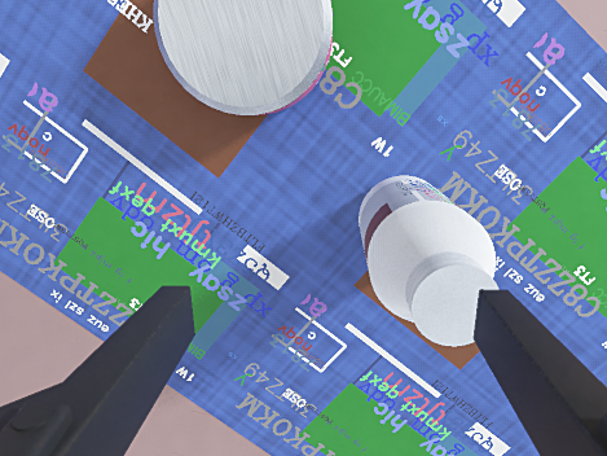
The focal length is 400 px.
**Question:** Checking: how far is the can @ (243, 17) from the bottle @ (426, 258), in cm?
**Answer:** about 13.7 centimeters

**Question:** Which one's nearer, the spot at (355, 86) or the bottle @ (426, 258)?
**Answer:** the bottle @ (426, 258)

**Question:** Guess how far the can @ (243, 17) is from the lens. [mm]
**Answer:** about 186 millimeters

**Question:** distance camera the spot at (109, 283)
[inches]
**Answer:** about 10.6 inches

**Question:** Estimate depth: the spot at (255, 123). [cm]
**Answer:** about 23.3 centimeters

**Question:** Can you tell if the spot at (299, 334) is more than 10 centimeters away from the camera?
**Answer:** yes

